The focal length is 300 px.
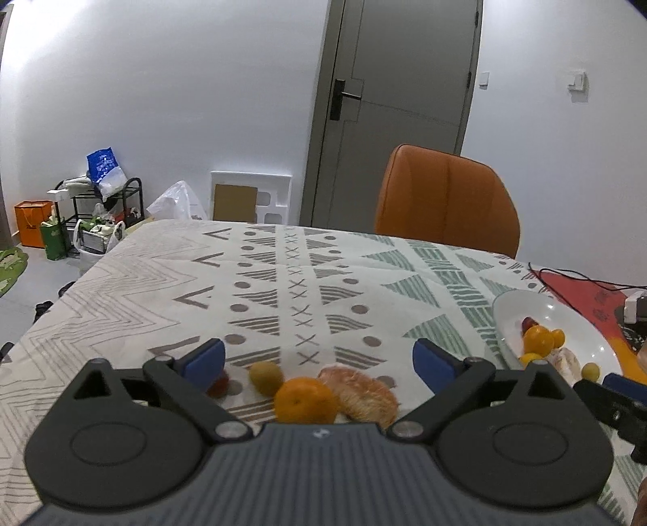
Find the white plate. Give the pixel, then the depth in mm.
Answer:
(514, 312), 318 mm

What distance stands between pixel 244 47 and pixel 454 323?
5.383 ft

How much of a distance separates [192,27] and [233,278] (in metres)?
1.664

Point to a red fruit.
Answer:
(218, 384)

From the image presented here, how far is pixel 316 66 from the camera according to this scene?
132.4 centimetres

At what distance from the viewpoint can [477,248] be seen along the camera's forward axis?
0.795 m

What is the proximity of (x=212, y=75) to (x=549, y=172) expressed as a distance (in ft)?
5.506

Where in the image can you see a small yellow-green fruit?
(266, 377)

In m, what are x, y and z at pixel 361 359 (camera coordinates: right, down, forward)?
(0.036, 0.079, 0.256)

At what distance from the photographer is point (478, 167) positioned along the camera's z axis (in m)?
0.769

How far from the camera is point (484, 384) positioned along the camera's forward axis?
0.078 metres

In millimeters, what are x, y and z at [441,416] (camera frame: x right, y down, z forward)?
(30, 36, 64)

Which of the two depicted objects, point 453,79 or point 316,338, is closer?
point 316,338

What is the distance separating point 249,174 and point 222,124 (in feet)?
1.080

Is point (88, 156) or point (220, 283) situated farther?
point (88, 156)

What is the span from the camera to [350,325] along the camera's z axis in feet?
0.955

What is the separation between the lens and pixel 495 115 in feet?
3.981

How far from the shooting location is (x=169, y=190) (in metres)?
1.428

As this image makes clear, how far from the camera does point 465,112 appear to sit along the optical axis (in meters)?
1.448

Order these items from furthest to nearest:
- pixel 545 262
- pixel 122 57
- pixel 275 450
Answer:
pixel 122 57, pixel 545 262, pixel 275 450
